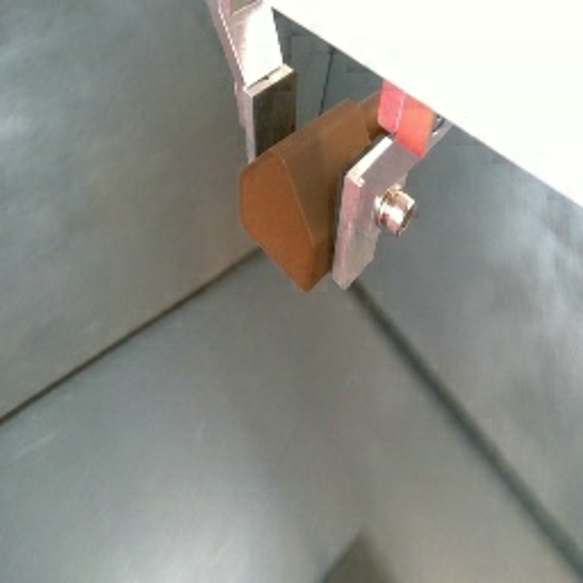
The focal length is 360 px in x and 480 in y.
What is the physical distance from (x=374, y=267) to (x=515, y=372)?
0.420 ft

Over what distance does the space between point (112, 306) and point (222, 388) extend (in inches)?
4.16

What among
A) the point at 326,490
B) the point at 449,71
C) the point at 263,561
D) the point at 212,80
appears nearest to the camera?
the point at 449,71

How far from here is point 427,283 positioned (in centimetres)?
30.5

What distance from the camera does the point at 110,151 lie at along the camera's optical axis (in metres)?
0.286

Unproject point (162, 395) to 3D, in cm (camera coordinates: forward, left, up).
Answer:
(29.1, 10.0, -6.2)

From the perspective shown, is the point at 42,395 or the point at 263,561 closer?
the point at 263,561

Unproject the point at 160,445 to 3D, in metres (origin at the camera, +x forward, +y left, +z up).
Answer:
(0.273, 0.095, -0.087)

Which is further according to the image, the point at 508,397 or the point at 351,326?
the point at 351,326

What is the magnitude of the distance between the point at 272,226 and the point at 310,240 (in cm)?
1.9

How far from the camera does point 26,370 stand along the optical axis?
27.4 cm

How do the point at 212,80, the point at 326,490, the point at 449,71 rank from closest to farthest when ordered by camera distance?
the point at 449,71 → the point at 326,490 → the point at 212,80

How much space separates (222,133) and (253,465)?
0.219m

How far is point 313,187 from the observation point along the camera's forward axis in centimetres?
12.6

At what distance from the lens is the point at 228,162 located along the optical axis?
1.091 ft

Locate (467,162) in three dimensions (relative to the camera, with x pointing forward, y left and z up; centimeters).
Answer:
(29.4, -15.2, 8.2)

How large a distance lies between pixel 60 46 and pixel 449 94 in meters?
0.301

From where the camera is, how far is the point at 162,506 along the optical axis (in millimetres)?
254

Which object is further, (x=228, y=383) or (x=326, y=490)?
(x=228, y=383)

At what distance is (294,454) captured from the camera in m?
0.274

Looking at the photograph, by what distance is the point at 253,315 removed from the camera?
33.0cm

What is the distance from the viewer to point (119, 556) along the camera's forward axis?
0.238 meters

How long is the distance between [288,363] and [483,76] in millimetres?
258
